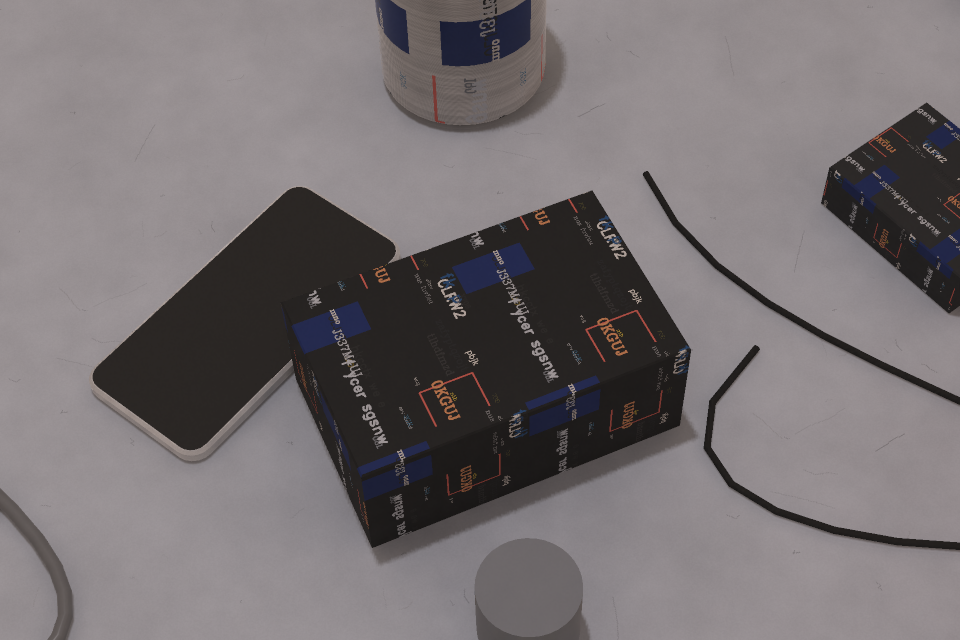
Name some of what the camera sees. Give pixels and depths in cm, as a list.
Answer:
- cylinder (528,593): 69.4 cm
- phone (233,324): 81.1 cm

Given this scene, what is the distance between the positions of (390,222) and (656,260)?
0.14 meters

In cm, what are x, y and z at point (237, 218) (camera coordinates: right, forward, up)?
(-12.4, 85.9, 5.2)

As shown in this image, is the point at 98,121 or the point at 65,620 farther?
the point at 98,121

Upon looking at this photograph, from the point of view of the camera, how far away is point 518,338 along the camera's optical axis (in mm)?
735

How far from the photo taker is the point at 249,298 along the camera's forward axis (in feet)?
2.69

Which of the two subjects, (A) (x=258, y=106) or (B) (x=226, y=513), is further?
(A) (x=258, y=106)

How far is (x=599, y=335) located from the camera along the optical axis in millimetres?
735

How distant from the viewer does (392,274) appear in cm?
75.6

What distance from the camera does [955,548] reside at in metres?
0.74

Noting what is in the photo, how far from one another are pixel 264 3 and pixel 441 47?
155mm

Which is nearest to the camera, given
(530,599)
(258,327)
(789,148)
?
(530,599)

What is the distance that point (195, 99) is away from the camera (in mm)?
906

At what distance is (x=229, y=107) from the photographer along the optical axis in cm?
90.2

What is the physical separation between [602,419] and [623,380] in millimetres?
28

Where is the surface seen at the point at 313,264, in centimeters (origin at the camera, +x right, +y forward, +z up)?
(-8.2, 83.1, 2.7)

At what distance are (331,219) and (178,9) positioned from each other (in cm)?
18.4

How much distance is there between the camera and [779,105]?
896 mm
